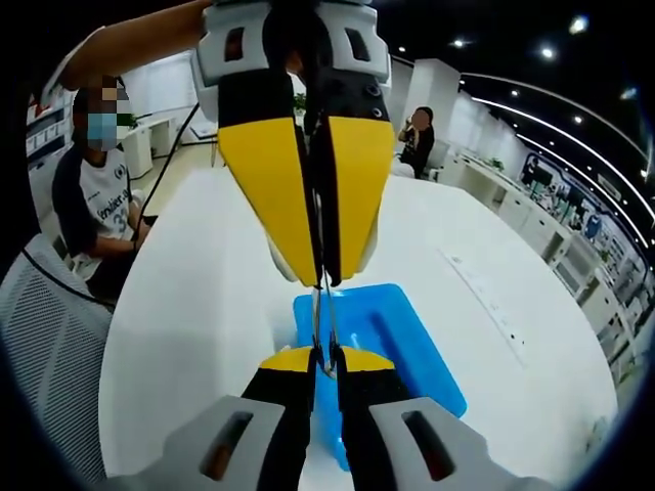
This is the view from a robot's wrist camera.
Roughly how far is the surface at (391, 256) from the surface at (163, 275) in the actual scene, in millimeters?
368 millimeters
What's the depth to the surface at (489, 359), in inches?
8.5 inches
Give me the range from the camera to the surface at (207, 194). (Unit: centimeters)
43.1 centimeters
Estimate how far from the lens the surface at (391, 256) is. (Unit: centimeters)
36.8 centimeters
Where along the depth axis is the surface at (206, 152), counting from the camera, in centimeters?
295.0 centimeters
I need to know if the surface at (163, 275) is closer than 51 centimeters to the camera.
Yes
